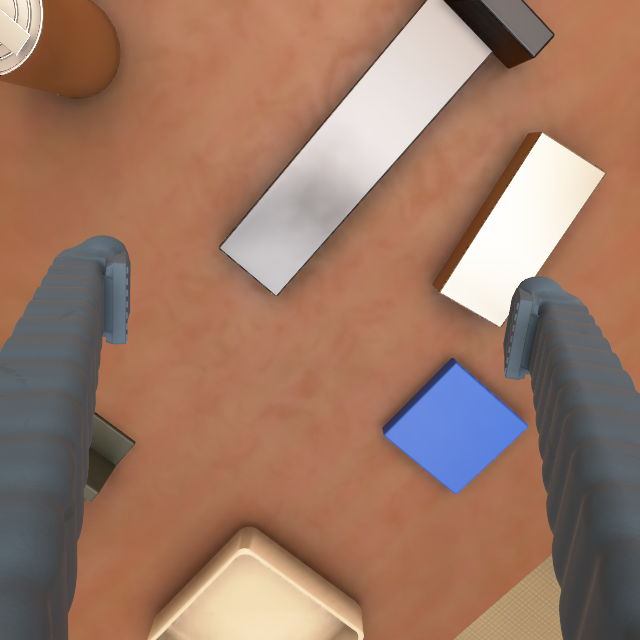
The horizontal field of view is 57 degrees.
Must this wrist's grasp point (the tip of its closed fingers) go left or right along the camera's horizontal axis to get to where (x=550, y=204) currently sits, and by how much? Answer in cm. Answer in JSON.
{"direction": "right", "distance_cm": 17.3}

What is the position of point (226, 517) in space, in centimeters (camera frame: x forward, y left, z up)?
(54.6, 8.7, -18.4)

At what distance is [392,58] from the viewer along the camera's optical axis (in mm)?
416

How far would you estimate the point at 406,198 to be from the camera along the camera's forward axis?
0.468 meters

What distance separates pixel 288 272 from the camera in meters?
0.457

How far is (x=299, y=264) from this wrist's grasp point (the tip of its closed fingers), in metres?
0.157

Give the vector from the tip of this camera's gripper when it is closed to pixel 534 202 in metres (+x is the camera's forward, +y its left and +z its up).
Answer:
(0.137, -0.161, 0.079)

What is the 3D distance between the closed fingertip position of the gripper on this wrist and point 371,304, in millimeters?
194

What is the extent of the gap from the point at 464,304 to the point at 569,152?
0.442 feet

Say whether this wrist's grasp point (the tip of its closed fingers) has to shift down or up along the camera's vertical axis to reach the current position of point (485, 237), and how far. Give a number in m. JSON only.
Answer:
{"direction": "up", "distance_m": 0.053}

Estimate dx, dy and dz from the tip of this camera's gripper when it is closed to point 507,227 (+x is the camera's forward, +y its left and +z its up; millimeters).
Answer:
(142, -142, 61)

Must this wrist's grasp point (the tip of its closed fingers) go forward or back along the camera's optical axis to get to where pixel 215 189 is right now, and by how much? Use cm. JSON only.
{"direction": "forward", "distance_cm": 16.2}

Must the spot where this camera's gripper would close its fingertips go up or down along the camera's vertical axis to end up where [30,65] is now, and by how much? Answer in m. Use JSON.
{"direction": "up", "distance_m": 0.133}

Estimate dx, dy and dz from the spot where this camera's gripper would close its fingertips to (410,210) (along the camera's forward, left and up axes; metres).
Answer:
(0.168, -0.072, 0.078)

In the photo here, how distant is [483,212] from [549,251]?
58mm

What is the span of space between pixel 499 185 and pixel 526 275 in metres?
0.073

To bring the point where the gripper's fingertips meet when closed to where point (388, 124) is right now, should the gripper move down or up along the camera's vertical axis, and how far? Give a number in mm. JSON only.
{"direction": "up", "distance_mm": 133}

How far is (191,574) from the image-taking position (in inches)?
22.17

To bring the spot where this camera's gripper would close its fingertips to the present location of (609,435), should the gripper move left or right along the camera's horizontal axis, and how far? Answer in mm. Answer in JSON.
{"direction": "right", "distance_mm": 66}

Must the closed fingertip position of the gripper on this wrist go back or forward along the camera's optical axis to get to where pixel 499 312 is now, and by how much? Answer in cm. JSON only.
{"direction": "forward", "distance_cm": 16.0}
